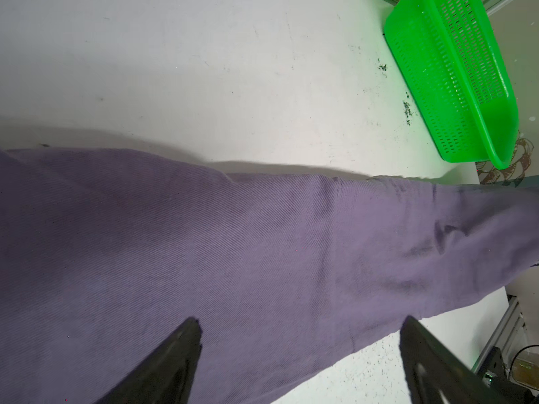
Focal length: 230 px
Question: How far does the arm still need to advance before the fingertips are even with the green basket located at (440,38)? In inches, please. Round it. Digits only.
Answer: 14

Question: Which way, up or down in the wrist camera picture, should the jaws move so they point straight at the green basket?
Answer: up

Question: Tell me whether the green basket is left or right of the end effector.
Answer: right

